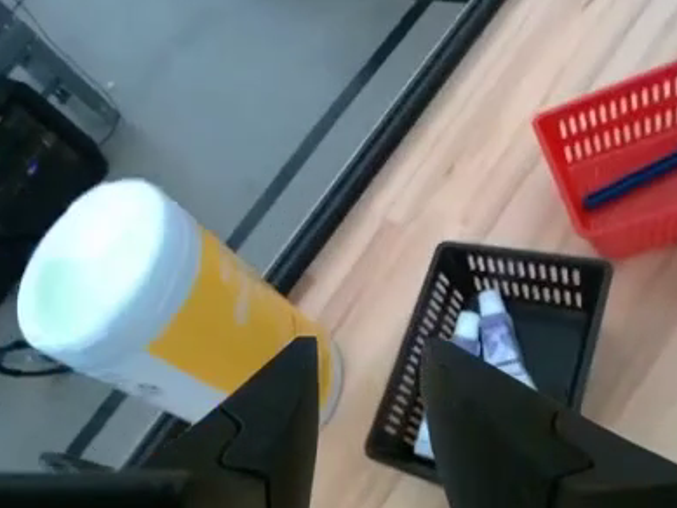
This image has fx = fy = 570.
Between pixel column 26, row 37 and the canister at column 152, row 307, the object deeper in the scene is pixel column 26, row 37.
The estimated distance from pixel column 26, row 37 to the canister at column 152, row 307 is 2.40 m.
The distance between the lens and pixel column 474, row 420 is 0.08 m.
The camera's distance to pixel column 669, row 131 comes out to 0.42 m.
